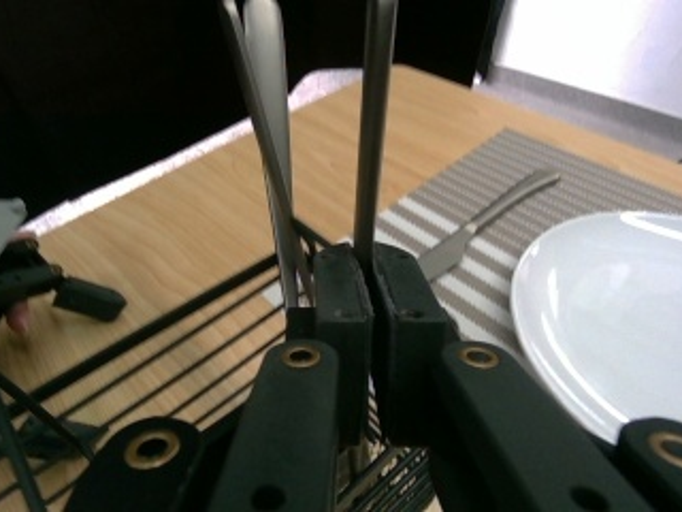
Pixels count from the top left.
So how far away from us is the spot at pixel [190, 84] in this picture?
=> Its depth is about 1.18 m.
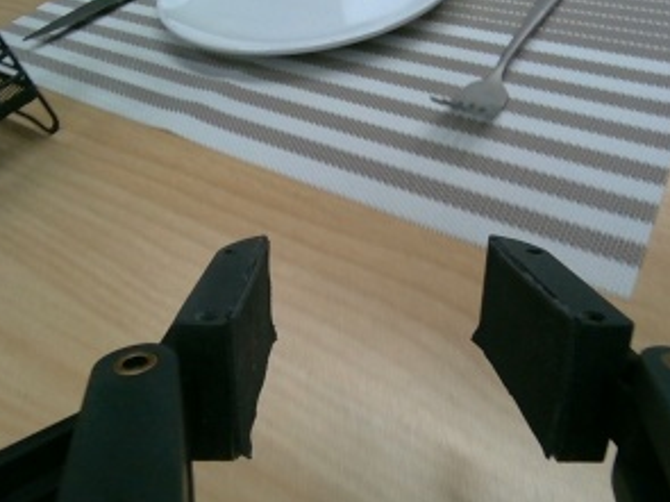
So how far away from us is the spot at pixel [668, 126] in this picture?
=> Its depth is about 0.22 m.
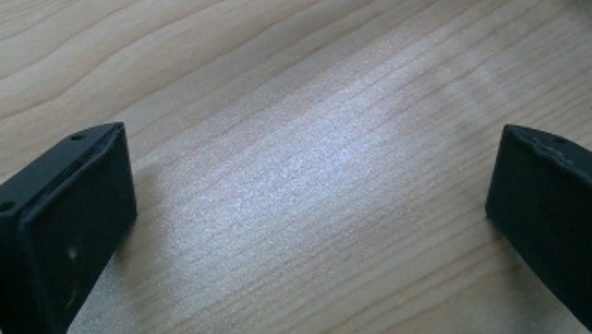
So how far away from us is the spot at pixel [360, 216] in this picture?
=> Its depth is about 0.11 m.
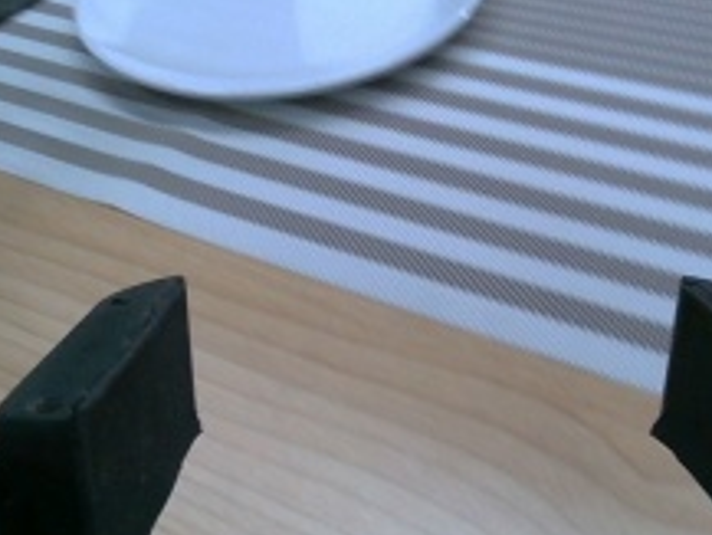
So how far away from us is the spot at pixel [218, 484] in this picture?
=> Its depth is about 0.20 m.
